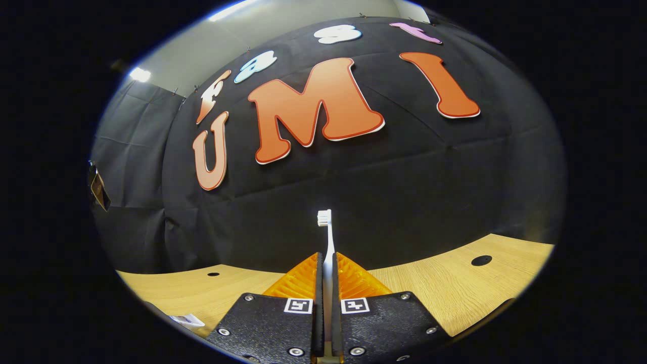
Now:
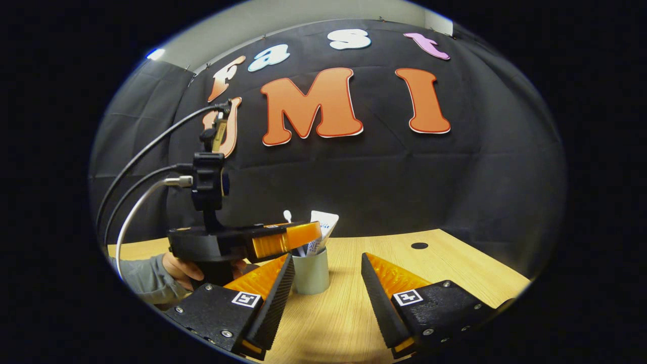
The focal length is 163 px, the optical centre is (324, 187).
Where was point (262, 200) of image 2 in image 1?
[266, 235]
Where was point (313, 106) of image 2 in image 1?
[313, 104]
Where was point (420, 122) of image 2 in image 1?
[448, 106]
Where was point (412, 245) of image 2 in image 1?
[473, 262]
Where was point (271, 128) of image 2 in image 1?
[265, 141]
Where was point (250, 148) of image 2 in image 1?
[243, 170]
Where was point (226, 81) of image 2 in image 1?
[213, 98]
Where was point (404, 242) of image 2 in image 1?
[460, 260]
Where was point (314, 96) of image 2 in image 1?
[313, 92]
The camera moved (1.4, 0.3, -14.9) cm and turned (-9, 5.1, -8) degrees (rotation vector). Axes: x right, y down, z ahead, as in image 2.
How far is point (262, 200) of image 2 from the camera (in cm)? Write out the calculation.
Match in image 1: (266, 235)
Lens distortion: too large to triangulate
Depth by eye ≈ 57.6 cm
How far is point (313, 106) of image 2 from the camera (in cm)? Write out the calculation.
Match in image 1: (313, 104)
Lens distortion: too large to triangulate
Depth by eye ≈ 46.0 cm
